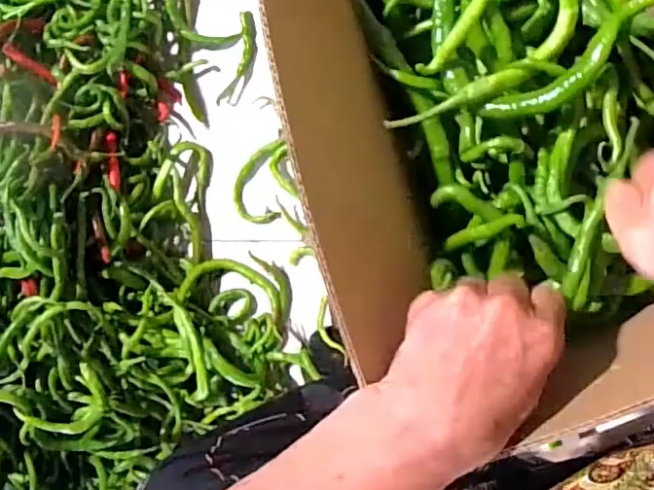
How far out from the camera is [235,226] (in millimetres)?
781

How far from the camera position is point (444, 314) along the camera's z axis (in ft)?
0.94

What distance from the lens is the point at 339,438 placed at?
10.83 inches

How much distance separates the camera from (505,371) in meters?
0.27

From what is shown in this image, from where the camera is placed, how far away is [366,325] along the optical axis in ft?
1.00

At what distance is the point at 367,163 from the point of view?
0.33m

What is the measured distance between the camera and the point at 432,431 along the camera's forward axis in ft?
0.85

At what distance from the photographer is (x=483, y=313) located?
0.28 m
